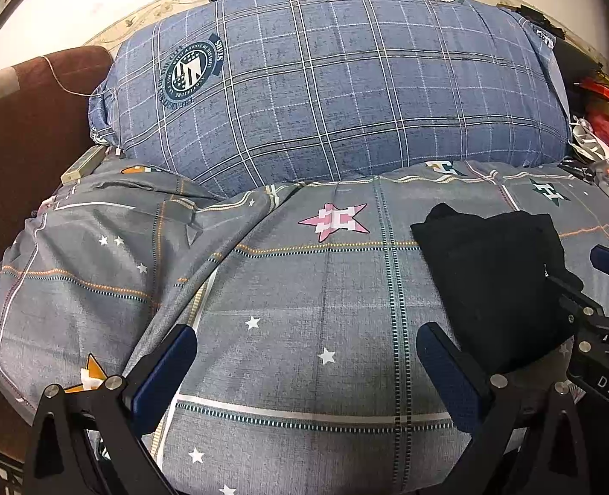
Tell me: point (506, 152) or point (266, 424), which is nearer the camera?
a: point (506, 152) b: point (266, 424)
b

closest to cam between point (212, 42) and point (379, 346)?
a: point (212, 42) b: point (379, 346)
b

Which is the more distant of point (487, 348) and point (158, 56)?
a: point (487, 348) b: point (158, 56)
b

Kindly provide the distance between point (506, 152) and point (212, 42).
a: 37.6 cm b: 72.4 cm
b

